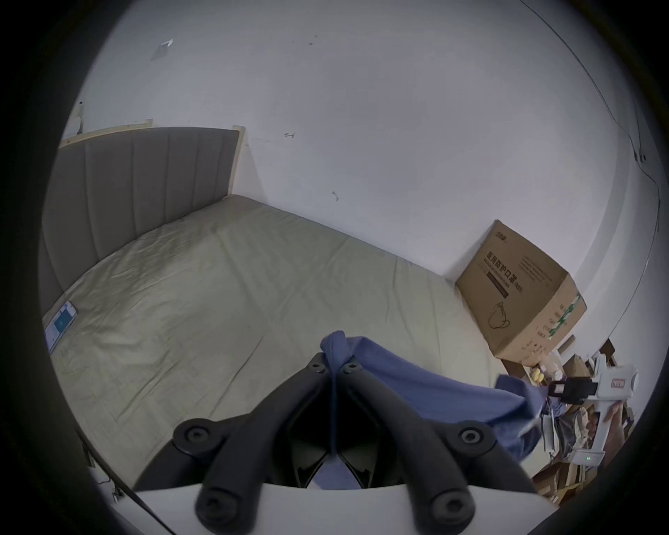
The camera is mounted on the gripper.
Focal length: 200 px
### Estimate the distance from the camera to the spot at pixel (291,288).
21.9 inches

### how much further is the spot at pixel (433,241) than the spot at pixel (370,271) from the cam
9.2 inches

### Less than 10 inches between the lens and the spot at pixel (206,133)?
no

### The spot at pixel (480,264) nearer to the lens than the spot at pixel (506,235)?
no

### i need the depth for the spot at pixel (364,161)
34.3 inches

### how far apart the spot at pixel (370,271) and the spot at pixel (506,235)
32.5 inches

